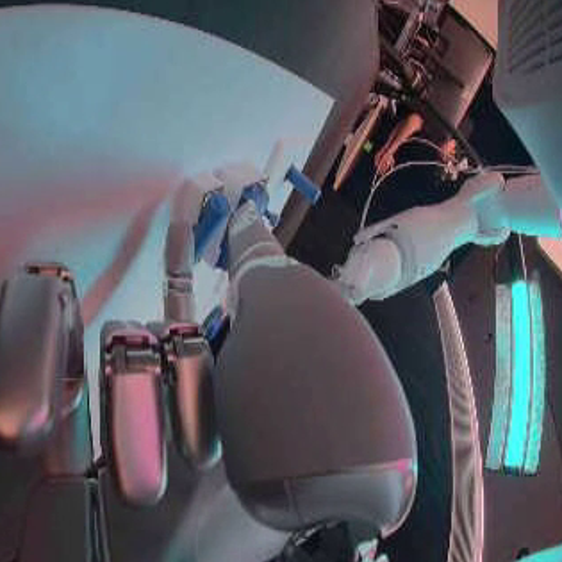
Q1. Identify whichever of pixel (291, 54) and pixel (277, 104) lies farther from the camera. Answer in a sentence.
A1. That's pixel (277, 104).

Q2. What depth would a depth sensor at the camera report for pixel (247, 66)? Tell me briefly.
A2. Maybe 11.5 cm.

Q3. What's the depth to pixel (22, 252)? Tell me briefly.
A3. Close to 5.1 cm.

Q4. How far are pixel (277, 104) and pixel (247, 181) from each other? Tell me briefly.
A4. Just about 6.2 cm.

